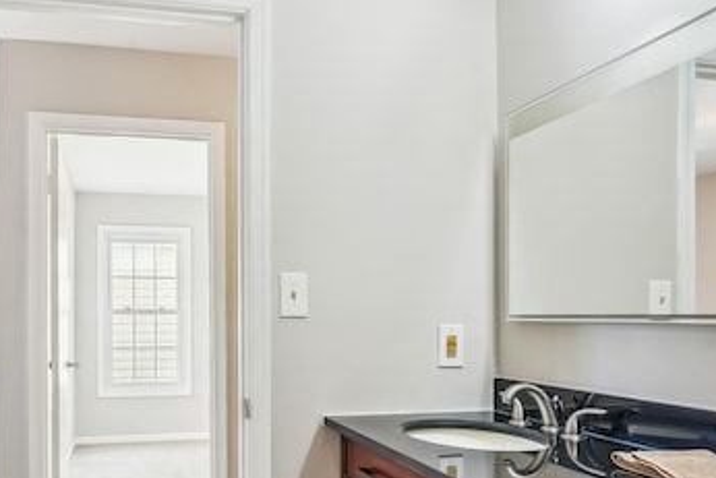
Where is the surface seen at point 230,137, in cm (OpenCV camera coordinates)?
(-63, -49, 302)

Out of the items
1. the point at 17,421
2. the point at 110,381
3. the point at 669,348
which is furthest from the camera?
the point at 110,381

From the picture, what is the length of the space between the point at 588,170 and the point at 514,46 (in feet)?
1.72

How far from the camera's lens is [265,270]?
178 cm

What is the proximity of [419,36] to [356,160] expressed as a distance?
45cm

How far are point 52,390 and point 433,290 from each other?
1.85 m

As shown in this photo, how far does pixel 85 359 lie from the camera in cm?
558

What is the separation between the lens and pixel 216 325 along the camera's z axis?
2.82 m

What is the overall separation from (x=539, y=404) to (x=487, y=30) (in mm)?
1191

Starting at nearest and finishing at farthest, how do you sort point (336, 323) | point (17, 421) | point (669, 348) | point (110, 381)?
point (669, 348)
point (336, 323)
point (17, 421)
point (110, 381)

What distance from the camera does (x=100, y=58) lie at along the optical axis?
2.80 meters

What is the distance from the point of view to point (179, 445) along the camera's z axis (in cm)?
554

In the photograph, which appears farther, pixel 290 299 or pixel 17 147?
pixel 17 147

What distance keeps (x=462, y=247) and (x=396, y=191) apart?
282 millimetres

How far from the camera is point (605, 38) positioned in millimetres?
1783

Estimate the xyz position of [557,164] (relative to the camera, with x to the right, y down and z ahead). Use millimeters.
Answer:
(536, -197, 1889)

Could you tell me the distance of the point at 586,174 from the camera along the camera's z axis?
5.91ft

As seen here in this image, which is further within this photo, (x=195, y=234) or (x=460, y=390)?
(x=195, y=234)

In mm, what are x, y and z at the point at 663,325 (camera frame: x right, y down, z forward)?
(680, 209, 1552)

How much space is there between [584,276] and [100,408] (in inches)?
201

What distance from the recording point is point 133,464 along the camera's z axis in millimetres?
4775

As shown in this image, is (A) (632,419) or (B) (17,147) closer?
(A) (632,419)

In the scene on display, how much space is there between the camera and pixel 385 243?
6.43 feet
